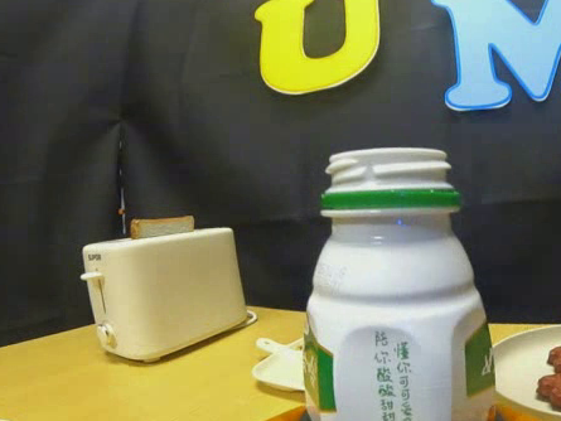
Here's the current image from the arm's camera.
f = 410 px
Input: Tell me the distance between point x=235, y=177 and the white bottle at x=397, y=373. Don't use digits.
Output: Eighty-one centimetres.
Input: i need the depth for the wooden table at x=114, y=411
Don't use digits.
Output: Thirty-four centimetres.
Input: Looking at this photo, is the toaster at x=167, y=291 or the white bottle at x=397, y=373 farther from where the picture was taken?
Output: The toaster.
Input: Can you tell if point x=424, y=344 is closer to the camera than point x=190, y=356? Return a boolean.
Output: True
Input: Along the viewing direction, how far away is point x=547, y=251? Don't use digits.
Output: Fifty-two centimetres.
Input: Depth estimate for point x=192, y=159, please. Don't use digits.
Output: Ninety-five centimetres.
Input: Which is at less depth: point x=138, y=42 or point x=235, y=177?
Output: Point x=235, y=177.
